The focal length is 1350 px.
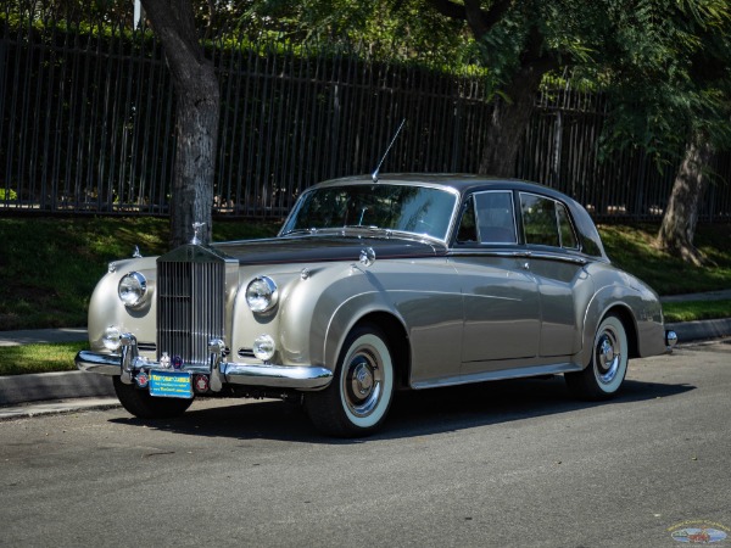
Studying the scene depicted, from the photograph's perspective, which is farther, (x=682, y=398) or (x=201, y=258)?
(x=682, y=398)

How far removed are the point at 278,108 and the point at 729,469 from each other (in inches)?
465

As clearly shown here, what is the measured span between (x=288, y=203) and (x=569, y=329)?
883 centimetres

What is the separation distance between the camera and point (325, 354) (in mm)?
8398

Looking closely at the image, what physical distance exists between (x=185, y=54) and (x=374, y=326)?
19.1ft

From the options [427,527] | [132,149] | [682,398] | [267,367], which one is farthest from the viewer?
[132,149]

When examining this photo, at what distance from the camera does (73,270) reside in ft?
49.9

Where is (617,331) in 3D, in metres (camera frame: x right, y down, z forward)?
(2.10, 0.48, 11.27)

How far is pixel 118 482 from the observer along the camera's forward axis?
7219mm

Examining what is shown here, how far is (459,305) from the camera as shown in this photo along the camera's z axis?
948 centimetres

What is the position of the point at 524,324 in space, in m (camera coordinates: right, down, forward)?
(1.20, 0.38, 10.15)

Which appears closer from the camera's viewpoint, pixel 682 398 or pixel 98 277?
pixel 682 398

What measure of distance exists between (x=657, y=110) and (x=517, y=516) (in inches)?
423

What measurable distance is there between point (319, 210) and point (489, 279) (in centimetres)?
146

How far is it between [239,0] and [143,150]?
1208cm

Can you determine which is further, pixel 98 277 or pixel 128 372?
pixel 98 277

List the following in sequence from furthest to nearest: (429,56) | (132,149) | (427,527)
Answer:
(429,56) → (132,149) → (427,527)

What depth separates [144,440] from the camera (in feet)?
28.3

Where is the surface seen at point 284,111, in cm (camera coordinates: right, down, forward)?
(-113, -228, 1886)

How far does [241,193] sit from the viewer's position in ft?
61.2

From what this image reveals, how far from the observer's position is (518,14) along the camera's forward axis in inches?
638

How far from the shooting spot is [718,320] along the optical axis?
55.6 feet

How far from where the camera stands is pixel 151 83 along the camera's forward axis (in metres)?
17.1
